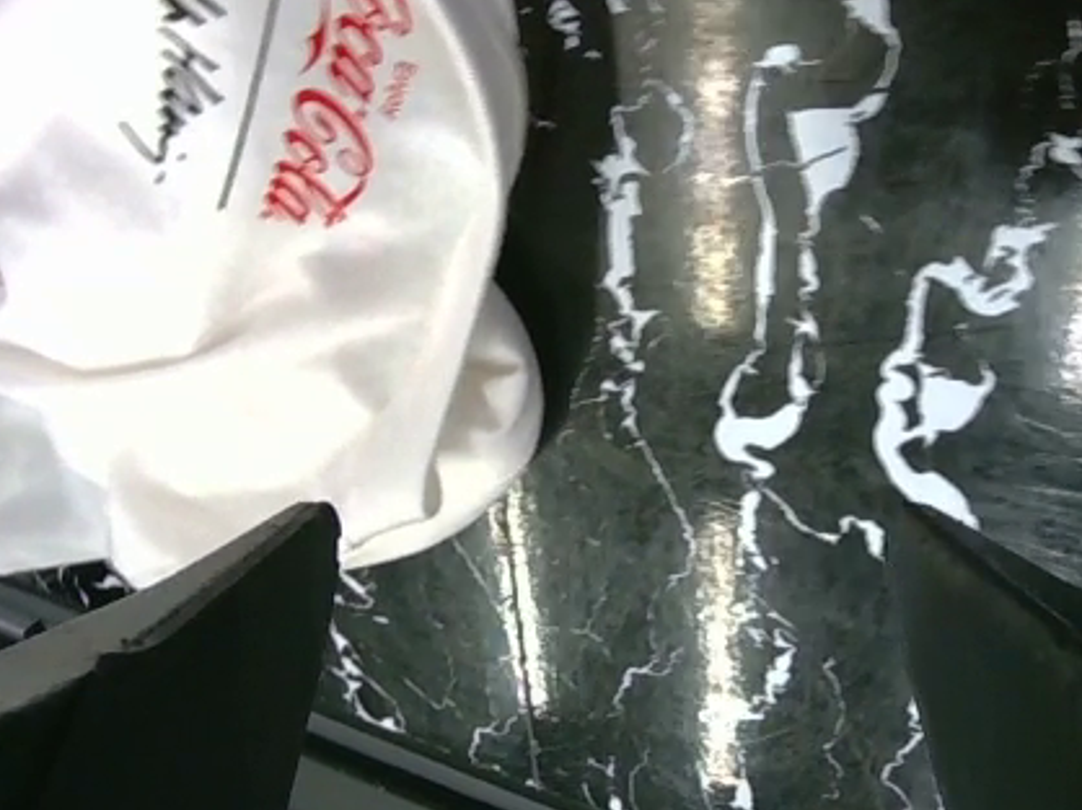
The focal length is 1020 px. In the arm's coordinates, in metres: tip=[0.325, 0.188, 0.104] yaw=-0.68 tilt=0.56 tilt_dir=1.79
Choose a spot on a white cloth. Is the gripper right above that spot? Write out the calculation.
White cloth: pixel (154, 71)
Where the gripper would land: (804, 283)
Error right in the image ≈ -0.121 m
Error up in the image ≈ 0.046 m
Image right, in the arm's axes = (cos(yaw), sin(yaw)) = (cos(-0.68), sin(-0.68)) = (0.778, -0.629)
Image up, in the arm's axes = (-sin(yaw), cos(yaw)) = (0.629, 0.778)
Move = error right × image right + error up × image up = -0.121 × (0.778, -0.629) + 0.046 × (0.629, 0.778) = (-0.065, 0.112) m
New position = tip + move = (0.325, 0.188) + (-0.065, 0.112) = (0.260, 0.300) m
Length of the move = √((-0.065)² + 0.112²) = 0.129 m
Lined up (within 0.02 m)? 0.129 ≥ 0.02, so no
